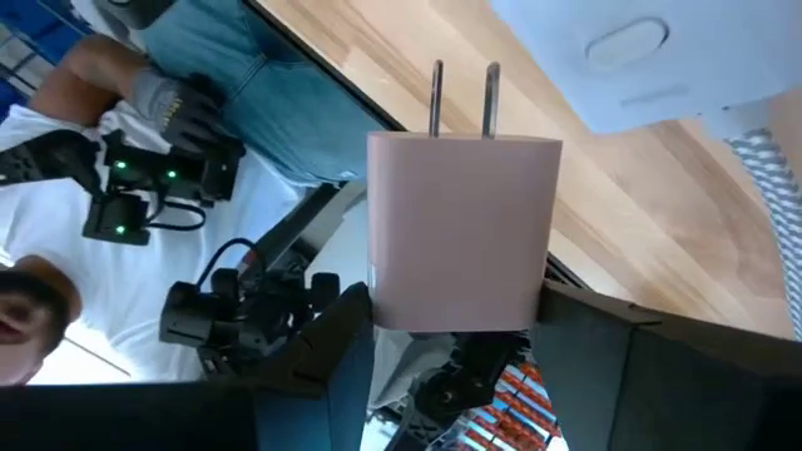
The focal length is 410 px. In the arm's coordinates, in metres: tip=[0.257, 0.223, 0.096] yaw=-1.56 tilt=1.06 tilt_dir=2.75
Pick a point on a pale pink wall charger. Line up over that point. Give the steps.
Pale pink wall charger: at (463, 226)
Going straight down, the gripper lands at: (439, 296)
Error right in the image ≈ -0.005 m (measured parallel to the ground, though from here the point appears right of the landing spot)
Error up in the image ≈ 0.011 m
Image right, in the arm's axes = (cos(yaw), sin(yaw)) = (cos(-1.56), sin(-1.56)) = (0.011, -1.000)
Image up, in the arm's axes = (-sin(yaw), cos(yaw)) = (1.000, 0.011)
Move = error right · image right + error up · image up = -0.005 · (0.011, -1.000) + 0.011 · (1.000, 0.011) = (0.011, 0.005) m
Goal = tip + move = (0.257, 0.223) + (0.011, 0.005) = (0.268, 0.228) m
Length of the move = √(0.011² + 0.005²) = 0.012 m
Lined up to begin with (within 0.02 m)? 0.012 < 0.02, so yes
